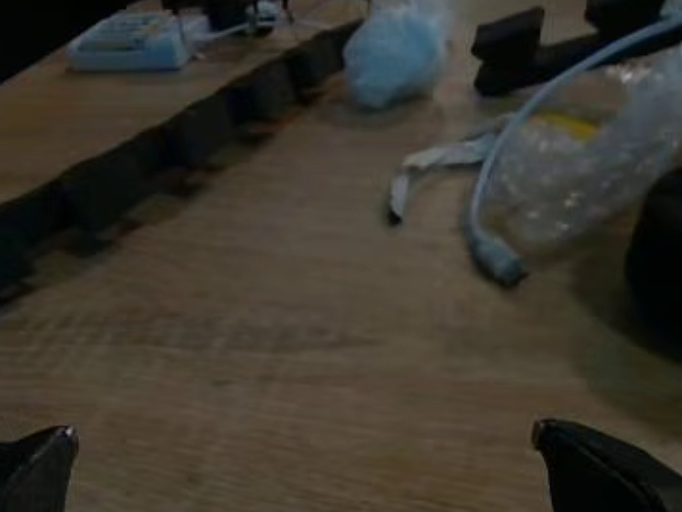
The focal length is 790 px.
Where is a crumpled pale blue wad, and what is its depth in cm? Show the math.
Position in the image: (403, 45)
Opposite edges: (361, 24), (441, 77)
Size in pixels = sqrt((441 - 361)**2 + (77 - 24)**2) = 96 px
Physical size ~ 4.9 cm
Distance = focal length * physical size / size in pixels = 790 * 4.9 / 96 = 40.3 cm
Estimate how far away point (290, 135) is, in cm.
37.7
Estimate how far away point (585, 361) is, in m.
0.22
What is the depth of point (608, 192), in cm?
25.1
